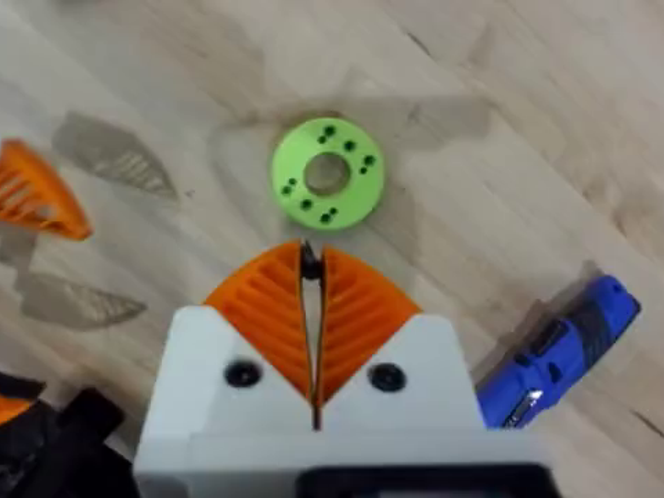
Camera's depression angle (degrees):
74
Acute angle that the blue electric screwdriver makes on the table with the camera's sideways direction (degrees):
46
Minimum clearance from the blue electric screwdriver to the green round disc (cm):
17.6
